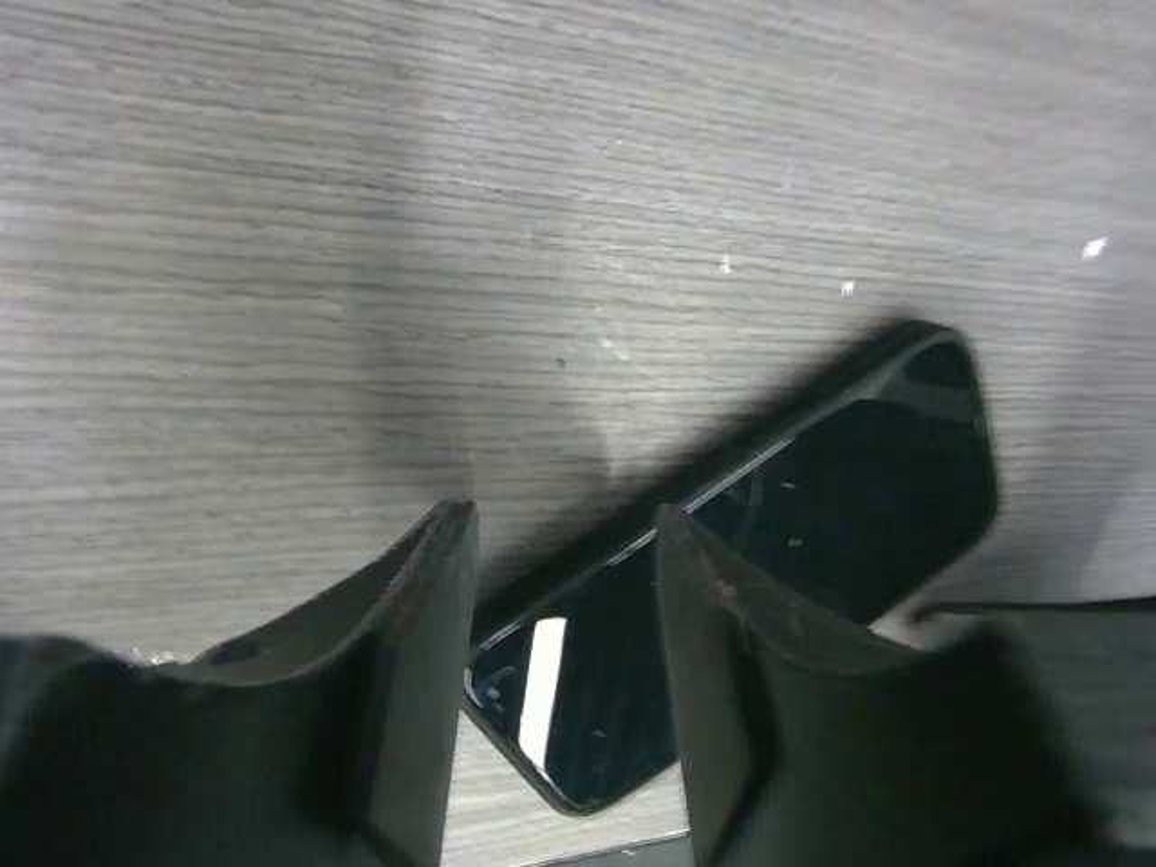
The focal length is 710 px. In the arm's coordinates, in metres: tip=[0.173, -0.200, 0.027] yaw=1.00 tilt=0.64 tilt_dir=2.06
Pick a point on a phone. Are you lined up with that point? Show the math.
Phone: pixel (857, 488)
Going straight down, the gripper lands at: (543, 499)
Gap right in the picture ≈ 0.079 m
Gap up in the picture ≈ -0.005 m
Picture right, in the arm's axes = (cos(yaw), sin(yaw)) = (cos(1.00), sin(1.00)) = (0.540, 0.841)
Picture up, in the arm's axes = (-sin(yaw), cos(yaw)) = (-0.841, 0.540)
Move = gap right × picture right + gap up × picture up = 0.079 × (0.540, 0.841) + (-0.005) × (-0.841, 0.540) = (0.047, 0.064) m
Target = tip + move = (0.173, -0.200) + (0.047, 0.064) = (0.220, -0.136) m
Length of the move = √(0.047² + 0.064²) = 0.079 m
Lined up (within 0.02 m)? 0.079 ≥ 0.02, so no
